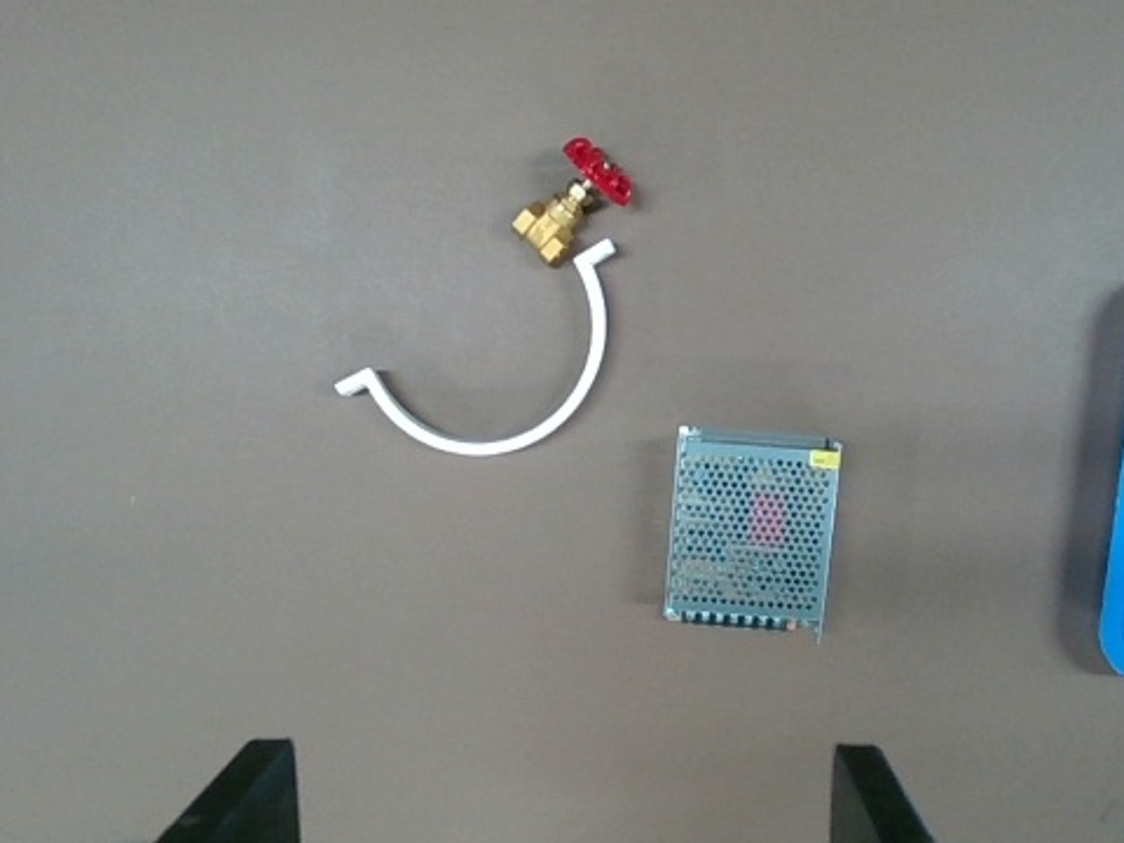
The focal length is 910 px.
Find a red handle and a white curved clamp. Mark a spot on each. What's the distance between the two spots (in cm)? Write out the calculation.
Red handle: pixel (591, 160), depth ≈ 54.2 cm
White curved clamp: pixel (361, 382), depth ≈ 57.5 cm
Gap across the image ≈ 19.6 cm
Depth gap = 57.5 - 54.2 = 3.3 cm
Distance = √(gap across the image² + depth gap²) = √(19.6² + 3.3²) = 19.9 cm
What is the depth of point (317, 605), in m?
0.618
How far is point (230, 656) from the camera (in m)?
0.623
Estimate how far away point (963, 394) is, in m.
0.595
